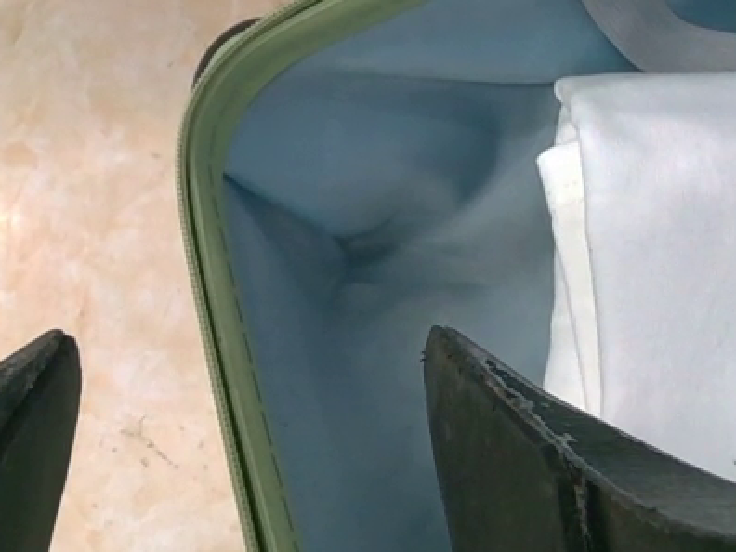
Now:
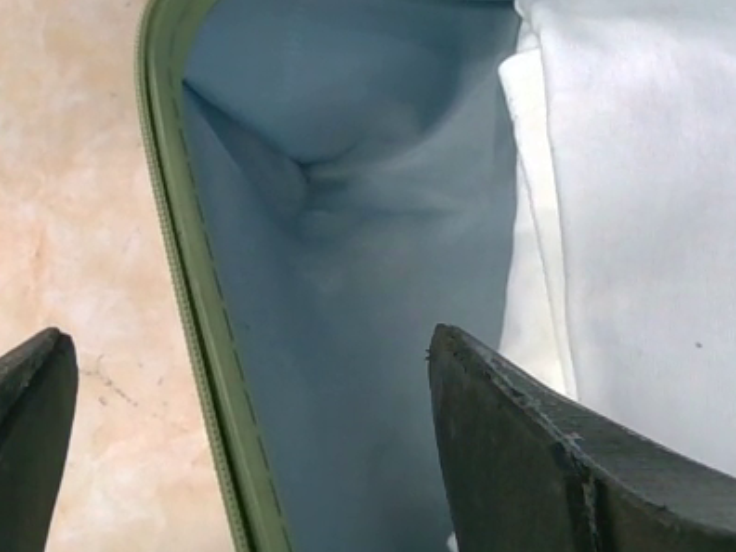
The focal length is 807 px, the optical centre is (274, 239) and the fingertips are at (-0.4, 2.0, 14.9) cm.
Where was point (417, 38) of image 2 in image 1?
[456, 117]
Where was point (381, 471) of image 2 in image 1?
out of view
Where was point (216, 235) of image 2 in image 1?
[248, 302]
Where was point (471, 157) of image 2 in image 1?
[509, 231]
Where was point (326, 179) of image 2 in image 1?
[364, 250]
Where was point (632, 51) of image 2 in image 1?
[673, 152]
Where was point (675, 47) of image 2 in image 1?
[716, 148]
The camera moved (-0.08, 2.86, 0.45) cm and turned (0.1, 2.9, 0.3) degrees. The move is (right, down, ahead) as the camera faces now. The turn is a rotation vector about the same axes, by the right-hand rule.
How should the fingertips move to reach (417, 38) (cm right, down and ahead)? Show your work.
Match in image 1: (456, 117)
Lens distortion: small
Corrected for the turn = (456, 117) rotated by (-0.1, -2.9, -0.3) degrees = (413, 119)
Shift in y = 119 - 38 = 81 px
Pixels from centre = 119 - 239 = -120 px
Depth = (focal length * move down - pixels from centre * move ahead) / shift = (807 * 2.86 - (-120) * 0.45) / 81 = (2308.02 - (-54)) / 81 = 2362.02 / 81 = 29.2 cm
Right of the camera = (x - centre x) * depth / focal length = (417 - 274) * 29.2 / 807 = 5.2 cm
Down from the camera = (y - centre y) * depth / focal length = (38 - 239) * 29.2 / 807 = -7.3 cm
Offset = (right, down, depth) - fingertips = (5.2, -7.3, 29.2) - (-0.4, 2.0, 14.9) = (5.6, -9.3, 14.3) cm
Would the fingertips close on that exact spot? no
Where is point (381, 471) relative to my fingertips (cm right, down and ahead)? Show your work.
Match in image 1: out of view, so can't triangulate
Depth by eye ~ 27.2 cm
Right of the camera = (x - centre x) * depth / focal length = (381 - 274) * 27.2 / 807 = 3.6 cm
Down from the camera = (y - centre y) * depth / focal length = (471 - 239) * 27.2 / 807 = 7.8 cm
Offset = (right, down, depth) - fingertips = (3.6, 7.8, 27.2) - (-0.4, 2.0, 14.9) = (4.0, 5.8, 12.3) cm
Would the fingertips close on that exact spot? no
